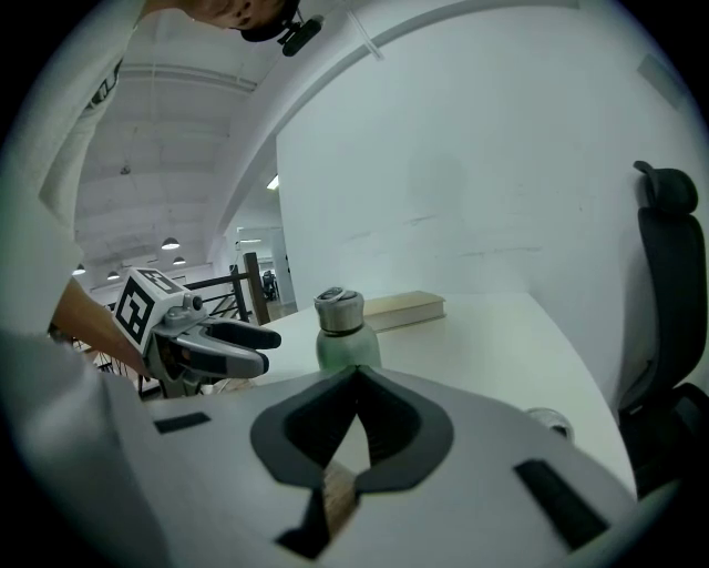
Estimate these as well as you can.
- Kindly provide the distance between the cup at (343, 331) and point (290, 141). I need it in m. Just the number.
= 1.451
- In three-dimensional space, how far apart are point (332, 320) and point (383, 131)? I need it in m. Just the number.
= 0.827
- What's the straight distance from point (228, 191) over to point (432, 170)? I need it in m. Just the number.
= 2.814
